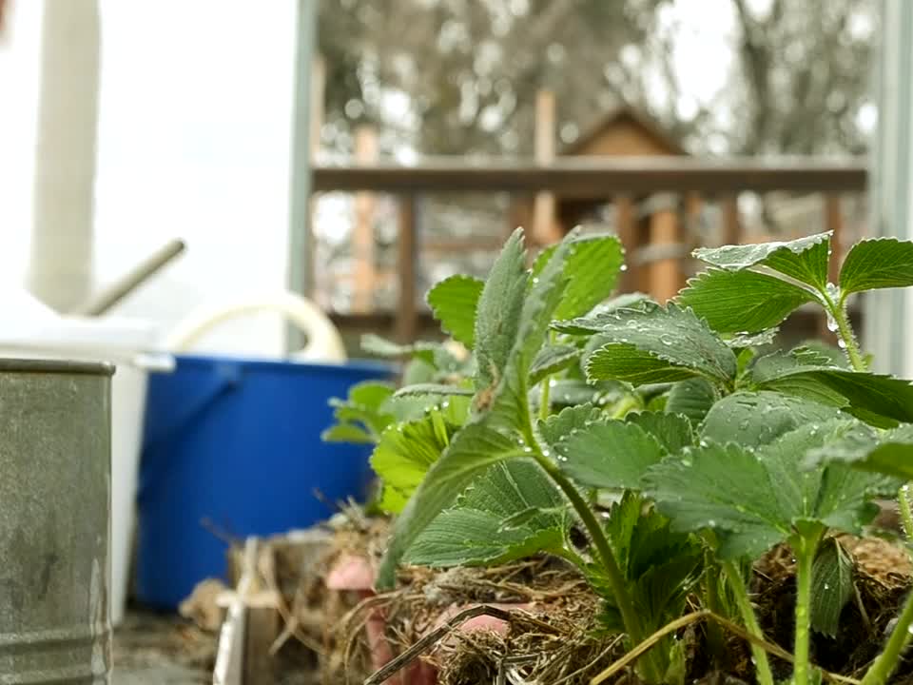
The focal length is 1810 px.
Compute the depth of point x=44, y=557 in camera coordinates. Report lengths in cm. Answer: 71.6 cm
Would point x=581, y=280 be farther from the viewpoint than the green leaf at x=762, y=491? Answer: yes
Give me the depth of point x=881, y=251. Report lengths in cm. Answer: 66.6 cm
